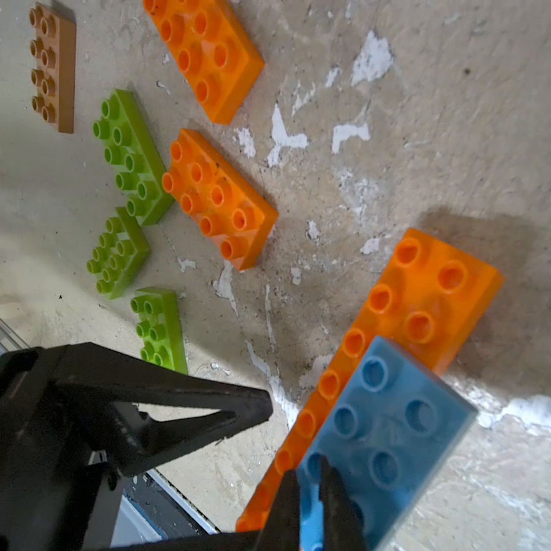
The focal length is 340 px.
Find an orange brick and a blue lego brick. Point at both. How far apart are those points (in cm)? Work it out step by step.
Orange brick: at (234, 216), depth: about 14.8 cm
Blue lego brick: at (400, 419), depth: about 8.7 cm
Difference in the image plane: about 8.4 cm
Depth difference = 14.8 - 8.7 = 6.1 cm
Straight-line distance = sqrt(difference in the image plane^2 + depth difference^2) = sqrt(8.4^2 + 6.1^2) = 10.4 cm
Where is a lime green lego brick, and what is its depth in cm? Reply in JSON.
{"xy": [131, 156], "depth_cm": 18.0}
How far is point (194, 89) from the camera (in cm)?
15.1
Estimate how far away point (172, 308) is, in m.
0.212
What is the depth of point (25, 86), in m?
0.263
